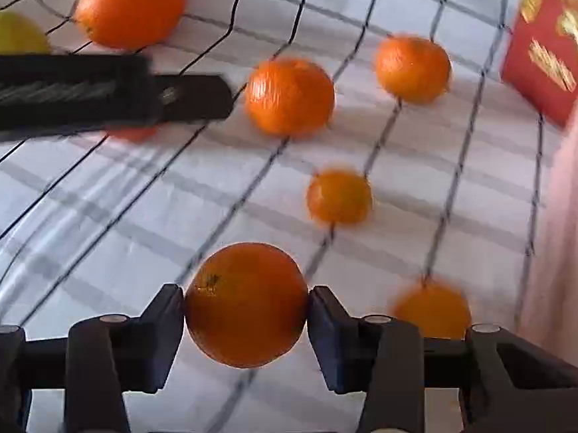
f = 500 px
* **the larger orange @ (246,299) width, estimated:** 0.031 m
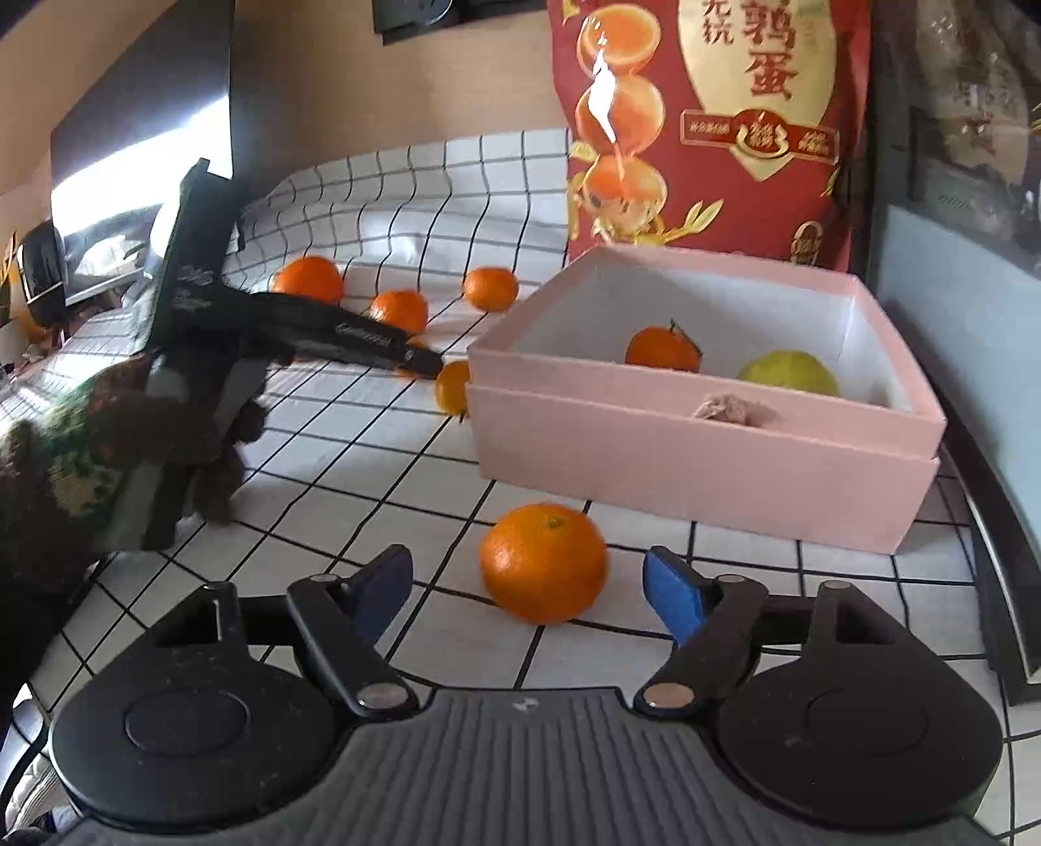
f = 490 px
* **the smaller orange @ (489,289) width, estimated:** 0.048 m
